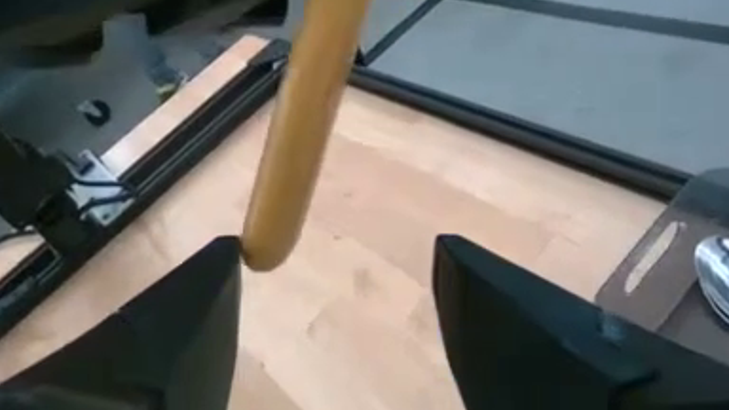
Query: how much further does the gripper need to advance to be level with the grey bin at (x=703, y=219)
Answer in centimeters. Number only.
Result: 25.7
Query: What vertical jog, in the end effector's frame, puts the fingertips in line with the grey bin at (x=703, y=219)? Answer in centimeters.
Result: down 12.0
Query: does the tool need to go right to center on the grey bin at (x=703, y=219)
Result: yes
